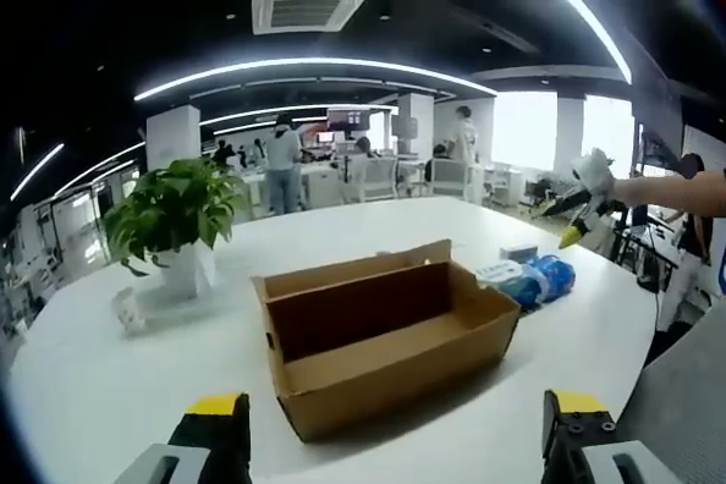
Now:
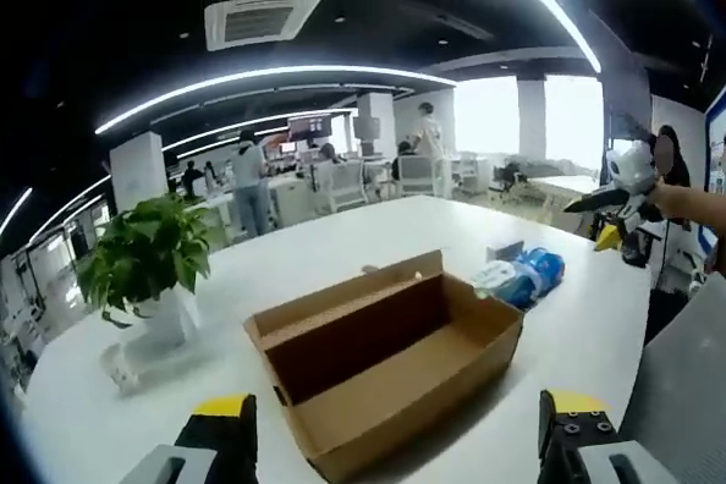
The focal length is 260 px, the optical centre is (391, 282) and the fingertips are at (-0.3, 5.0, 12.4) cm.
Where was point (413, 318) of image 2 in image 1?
[414, 299]
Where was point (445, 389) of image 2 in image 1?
[425, 362]
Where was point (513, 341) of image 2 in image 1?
[508, 333]
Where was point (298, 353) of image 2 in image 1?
[299, 312]
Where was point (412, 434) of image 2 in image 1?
[389, 402]
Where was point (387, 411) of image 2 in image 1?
[366, 369]
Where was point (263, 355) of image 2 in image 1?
[264, 306]
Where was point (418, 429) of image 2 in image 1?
[395, 399]
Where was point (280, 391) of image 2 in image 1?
[271, 337]
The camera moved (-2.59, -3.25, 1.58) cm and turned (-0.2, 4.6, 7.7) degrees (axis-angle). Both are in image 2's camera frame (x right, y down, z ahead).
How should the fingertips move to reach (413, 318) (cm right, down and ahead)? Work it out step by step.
Match in image 1: (414, 299)
Lens distortion: small
Corrected for the turn = (414, 299) rotated by (0.2, -4.6, -7.7) degrees = (395, 296)
Parallax in y = 296 − 318 = -22 px
Pixels from centre = 296 − 282 = 14 px
Depth = (focal length × move down − pixels from centre × move ahead) / parallax = (260 × (-3.25) − 14 × 1.58) / (-22) = (-845 − 22.12) / (-22) = -867.12 / (-22) = 39.4 cm
Right of the camera = (x − centre x) × depth / focal length = (413 − 391) × 39.4 / 260 = 3.3 cm
Down from the camera = (y − centre y) × depth / focal length = (318 − 282) × 39.4 / 260 = 5.5 cm
Offset = (right, down, depth) − fingertips = (3.3, 5.5, 39.4) − (-0.3, 5.0, 12.4) = (3.6, 0.5, 27.0) cm
Between the fingers? no
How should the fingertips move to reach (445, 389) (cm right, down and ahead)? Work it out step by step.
Match in image 1: (425, 362)
Lens distortion: too large to triangulate
Estimated depth ≈ 23.2 cm
Right of the camera ≈ 5.2 cm
Down from the camera ≈ 10.3 cm
Offset = (right, down, depth) − fingertips = (5.2, 10.3, 23.2) − (-0.3, 5.0, 12.4) = (5.5, 5.3, 10.8) cm
Between the fingers? no
